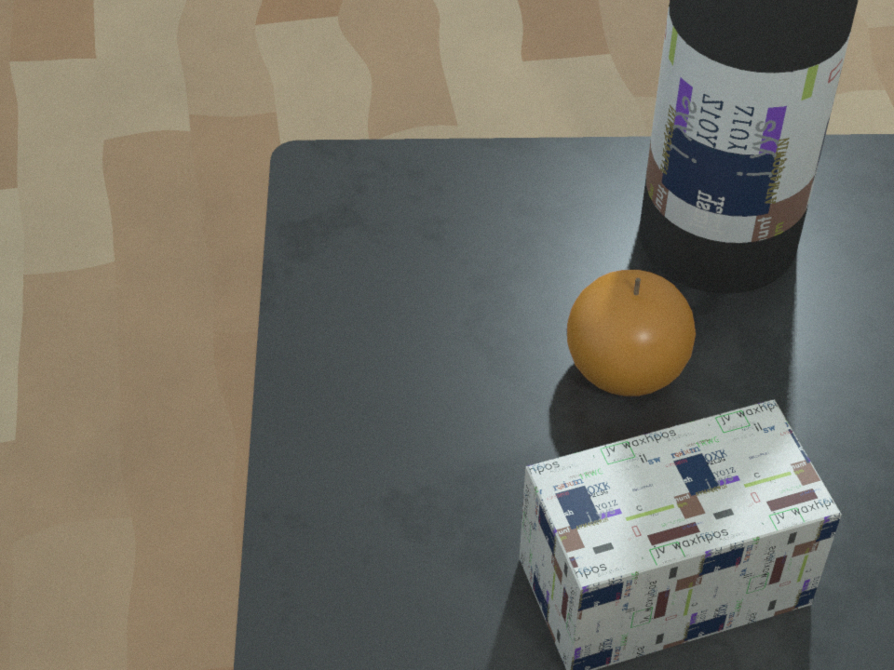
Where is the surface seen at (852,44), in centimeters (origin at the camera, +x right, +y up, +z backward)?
(25.2, 18.1, -102.0)

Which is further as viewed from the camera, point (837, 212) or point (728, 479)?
point (837, 212)

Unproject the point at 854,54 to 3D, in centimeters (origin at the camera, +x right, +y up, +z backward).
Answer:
(25.2, 17.4, -101.3)

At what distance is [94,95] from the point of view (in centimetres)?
98.6

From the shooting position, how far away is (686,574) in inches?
27.44

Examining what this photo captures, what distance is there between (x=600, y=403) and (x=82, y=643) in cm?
28.1

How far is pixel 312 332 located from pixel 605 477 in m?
0.216

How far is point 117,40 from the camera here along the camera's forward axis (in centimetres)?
101.9

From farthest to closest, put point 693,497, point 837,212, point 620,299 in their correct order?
point 837,212 > point 620,299 > point 693,497

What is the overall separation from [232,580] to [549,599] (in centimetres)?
15.0

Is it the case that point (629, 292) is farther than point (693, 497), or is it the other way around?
point (629, 292)

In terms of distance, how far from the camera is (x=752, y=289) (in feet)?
2.905

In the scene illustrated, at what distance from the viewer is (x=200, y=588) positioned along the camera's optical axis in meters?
0.764

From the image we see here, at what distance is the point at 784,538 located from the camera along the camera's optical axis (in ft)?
2.300

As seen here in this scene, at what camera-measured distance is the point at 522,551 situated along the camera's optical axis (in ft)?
2.503

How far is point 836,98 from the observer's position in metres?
0.987

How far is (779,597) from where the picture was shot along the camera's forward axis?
74.2cm

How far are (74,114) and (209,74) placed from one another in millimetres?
85

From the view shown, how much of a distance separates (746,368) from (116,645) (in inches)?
13.63

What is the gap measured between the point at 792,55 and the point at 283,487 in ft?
1.043

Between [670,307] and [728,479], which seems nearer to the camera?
[728,479]

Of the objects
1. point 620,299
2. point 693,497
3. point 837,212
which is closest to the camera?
point 693,497

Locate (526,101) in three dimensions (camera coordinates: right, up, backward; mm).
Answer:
(48, 140, -984)
